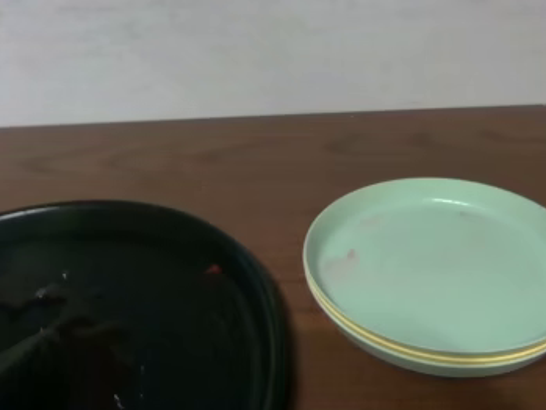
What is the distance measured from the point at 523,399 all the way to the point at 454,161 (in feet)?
0.899

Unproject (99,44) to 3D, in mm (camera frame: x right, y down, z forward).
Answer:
(-198, -185, 587)

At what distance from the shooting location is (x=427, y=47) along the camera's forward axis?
0.573 m

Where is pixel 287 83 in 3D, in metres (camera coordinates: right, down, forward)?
(0.018, -0.146, 0.604)

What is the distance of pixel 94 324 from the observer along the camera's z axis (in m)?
0.350

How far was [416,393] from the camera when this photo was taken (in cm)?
28.1

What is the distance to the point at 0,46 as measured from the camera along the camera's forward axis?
59.6cm

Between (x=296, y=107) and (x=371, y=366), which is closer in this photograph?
(x=371, y=366)

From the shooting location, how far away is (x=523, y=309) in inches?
12.50

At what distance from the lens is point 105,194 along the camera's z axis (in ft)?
1.641

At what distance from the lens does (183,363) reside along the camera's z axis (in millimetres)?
314

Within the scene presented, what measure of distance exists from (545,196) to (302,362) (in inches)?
10.76

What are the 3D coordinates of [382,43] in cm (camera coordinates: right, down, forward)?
(12.8, -18.8, 57.3)

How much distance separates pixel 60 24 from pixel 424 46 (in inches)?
16.42

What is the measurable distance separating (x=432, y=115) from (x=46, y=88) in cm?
46.7

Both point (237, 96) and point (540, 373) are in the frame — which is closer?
point (540, 373)

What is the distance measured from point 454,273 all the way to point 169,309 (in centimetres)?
19.9

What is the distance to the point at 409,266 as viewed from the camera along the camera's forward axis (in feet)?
1.190

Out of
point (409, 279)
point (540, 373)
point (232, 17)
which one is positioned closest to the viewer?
point (540, 373)

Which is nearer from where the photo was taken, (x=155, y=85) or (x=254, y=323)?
(x=254, y=323)

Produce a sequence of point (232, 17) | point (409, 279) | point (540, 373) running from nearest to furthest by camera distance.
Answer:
1. point (540, 373)
2. point (409, 279)
3. point (232, 17)

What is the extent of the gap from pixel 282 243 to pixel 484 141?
0.872 feet

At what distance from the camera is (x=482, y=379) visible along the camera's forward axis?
284 millimetres
